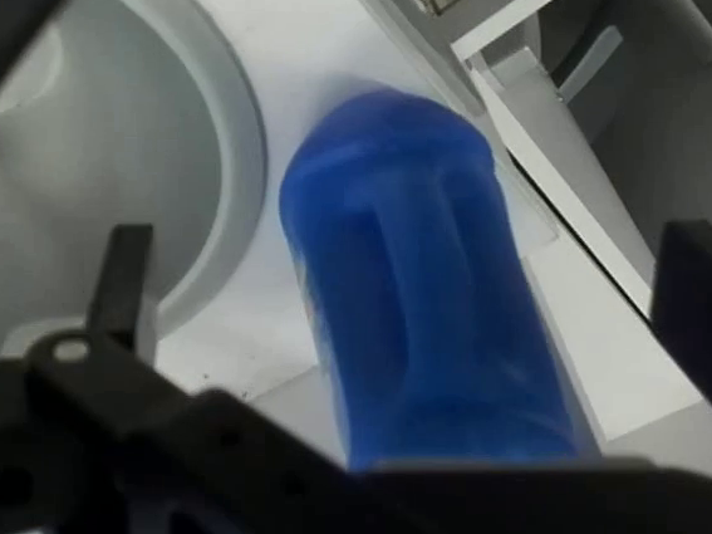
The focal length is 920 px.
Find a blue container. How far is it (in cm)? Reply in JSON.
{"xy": [442, 367], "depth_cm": 15.8}
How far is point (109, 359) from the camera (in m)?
0.11
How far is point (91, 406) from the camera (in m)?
0.10
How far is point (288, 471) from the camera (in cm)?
8.6
